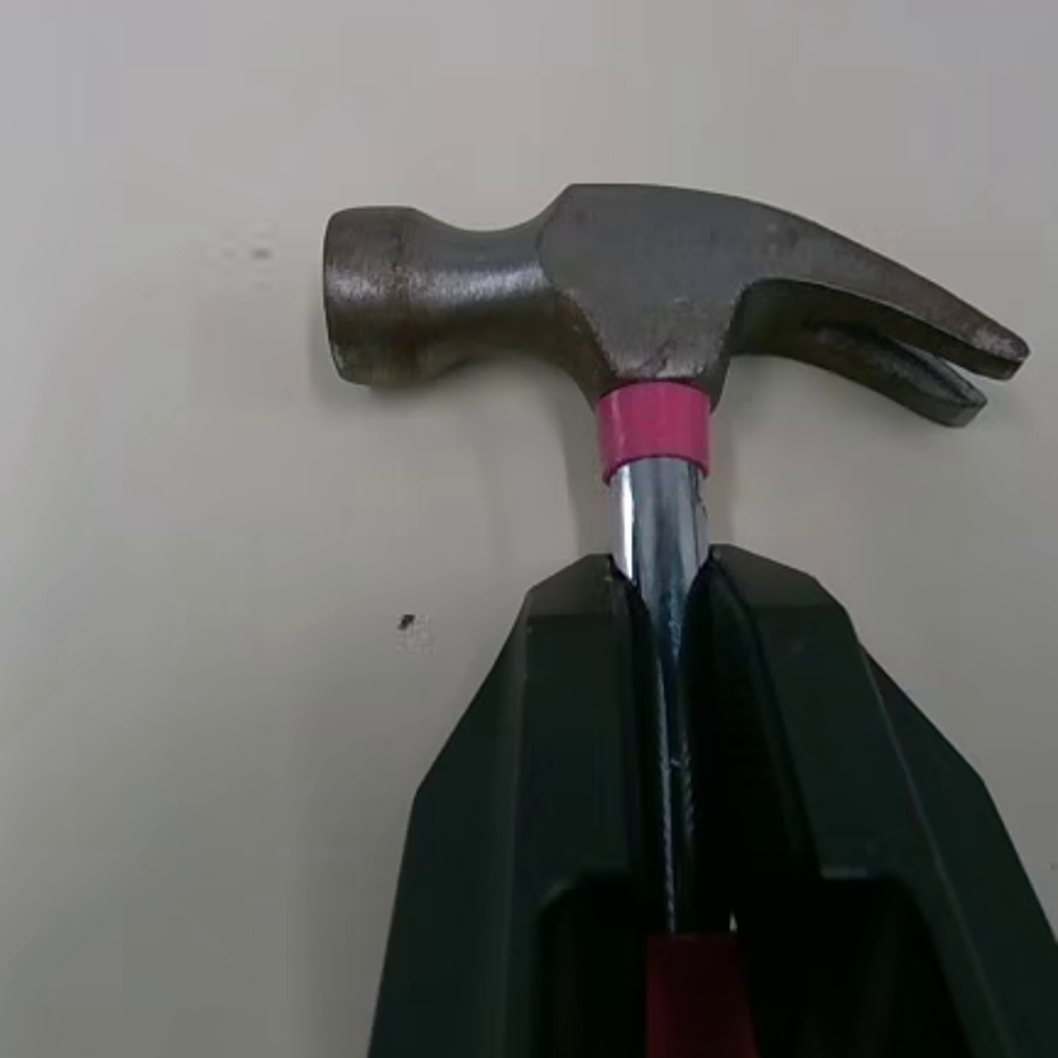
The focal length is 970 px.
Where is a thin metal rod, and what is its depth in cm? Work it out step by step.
Location: (655, 495)
Opposite edges: (654, 458), (690, 922)
Apparent size = √((690 - 654)² + (922 - 458)²) = 465 px
Physical size ≈ 4.3 cm
Depth = focal length × physical size / apparent size = 970 × 4.3 / 465 = 9.0 cm
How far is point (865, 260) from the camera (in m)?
0.103
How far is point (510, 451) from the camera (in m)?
0.114
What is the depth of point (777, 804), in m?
0.063
